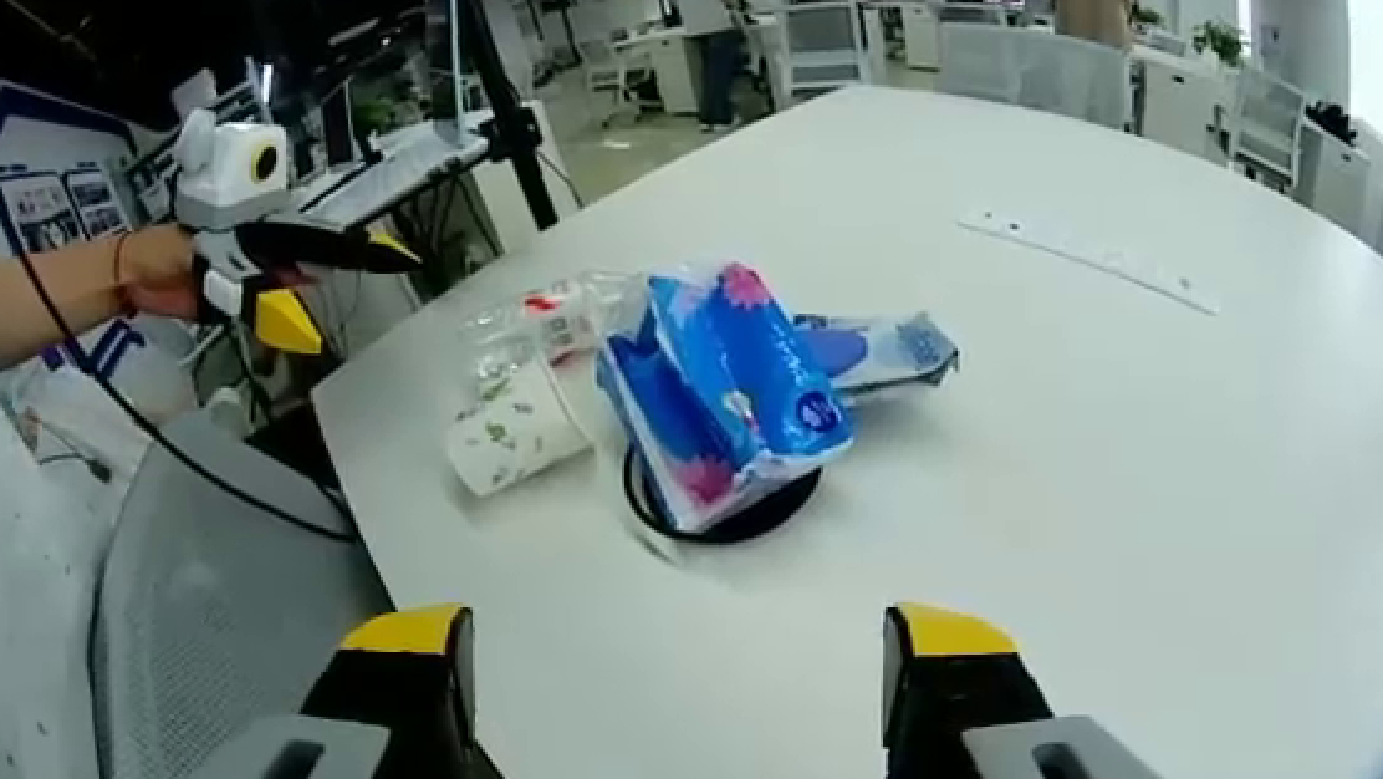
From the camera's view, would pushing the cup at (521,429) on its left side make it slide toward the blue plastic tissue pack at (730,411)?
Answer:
Yes
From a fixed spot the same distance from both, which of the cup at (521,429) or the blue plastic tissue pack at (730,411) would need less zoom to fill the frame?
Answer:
The blue plastic tissue pack
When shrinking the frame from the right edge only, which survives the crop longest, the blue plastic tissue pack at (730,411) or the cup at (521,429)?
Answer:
The cup
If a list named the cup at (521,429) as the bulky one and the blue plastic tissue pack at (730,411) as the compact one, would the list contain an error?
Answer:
Yes
